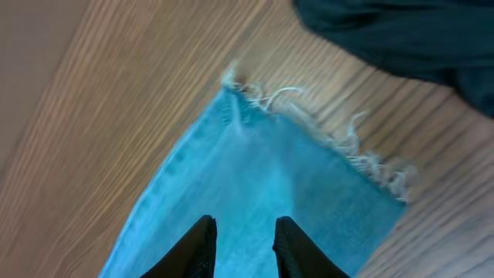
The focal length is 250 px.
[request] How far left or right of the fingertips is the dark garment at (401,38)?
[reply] right 9.5 cm
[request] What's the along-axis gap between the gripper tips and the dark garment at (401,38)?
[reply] about 9.2 cm
